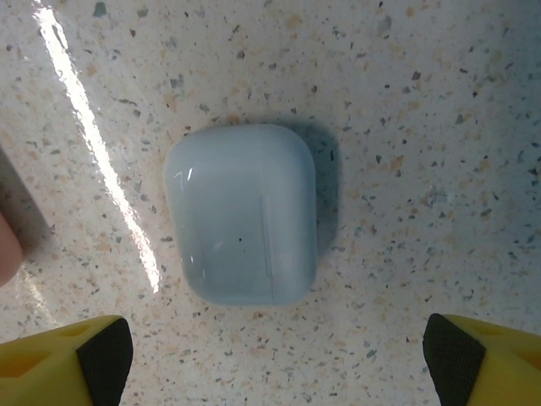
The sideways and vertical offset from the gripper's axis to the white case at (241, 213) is 1 cm left and 3 cm up.
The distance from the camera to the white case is 9 cm.
